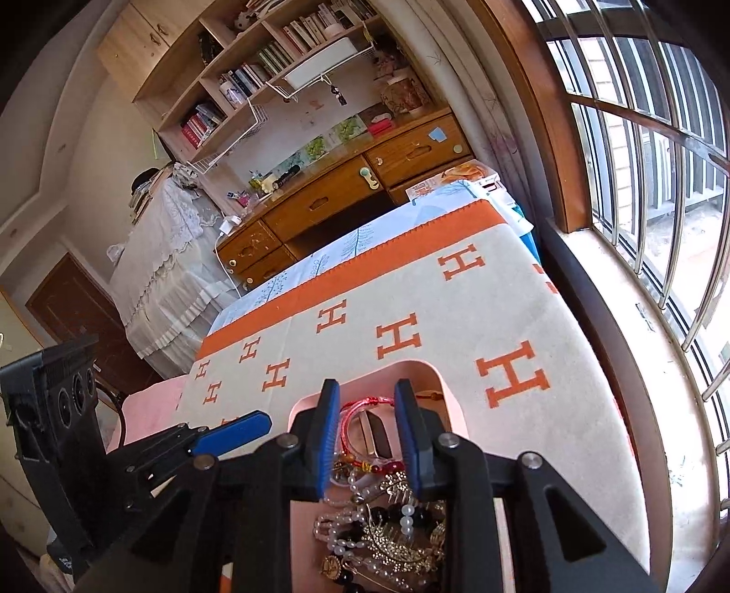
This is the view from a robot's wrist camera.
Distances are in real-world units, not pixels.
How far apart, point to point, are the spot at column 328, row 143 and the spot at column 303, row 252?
About 635 millimeters.
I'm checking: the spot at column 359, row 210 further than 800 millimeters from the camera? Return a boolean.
True
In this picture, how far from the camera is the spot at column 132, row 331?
1708 millimeters or so.
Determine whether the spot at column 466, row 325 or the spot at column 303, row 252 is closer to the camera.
The closer one is the spot at column 466, row 325.
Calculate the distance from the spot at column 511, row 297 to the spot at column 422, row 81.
Around 1153 millimeters.
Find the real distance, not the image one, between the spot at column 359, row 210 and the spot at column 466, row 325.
approx 916 millimeters
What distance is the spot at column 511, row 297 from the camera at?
The camera is 225 millimeters from the spot at column 511, row 297.
